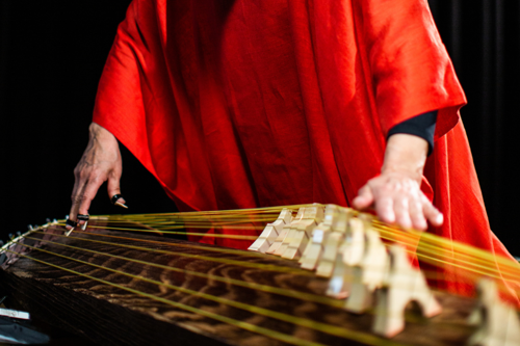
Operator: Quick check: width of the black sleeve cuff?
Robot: 90 mm.
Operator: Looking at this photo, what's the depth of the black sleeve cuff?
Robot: 906 mm.
